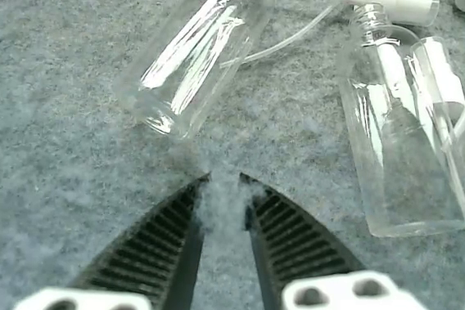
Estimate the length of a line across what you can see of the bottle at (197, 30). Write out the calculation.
Actual size ≈ 4.1 cm
Edges: (174, 12), (239, 64)
Size in the image = √((239 - 174)² + (64 - 12)²) = 83 px
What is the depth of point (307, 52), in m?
0.208
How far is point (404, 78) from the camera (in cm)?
16.6
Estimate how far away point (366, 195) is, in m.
0.174
